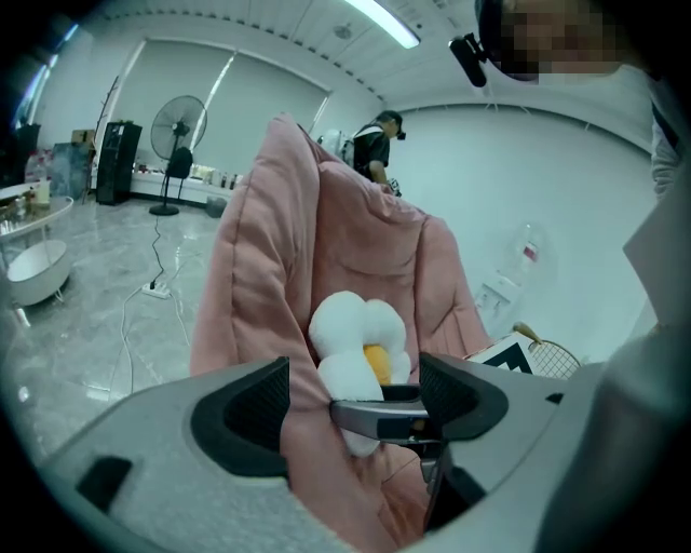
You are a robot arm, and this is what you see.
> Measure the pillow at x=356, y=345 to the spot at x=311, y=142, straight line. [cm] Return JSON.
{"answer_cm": 37.4}
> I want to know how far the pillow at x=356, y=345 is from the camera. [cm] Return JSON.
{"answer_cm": 22.6}
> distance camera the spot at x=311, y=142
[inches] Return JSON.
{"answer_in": 10.2}
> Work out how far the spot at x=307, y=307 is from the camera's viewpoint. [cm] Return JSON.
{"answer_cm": 24.5}
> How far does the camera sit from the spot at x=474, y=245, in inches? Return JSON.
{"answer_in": 51.3}
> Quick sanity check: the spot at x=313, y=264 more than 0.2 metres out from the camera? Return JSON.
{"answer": true}
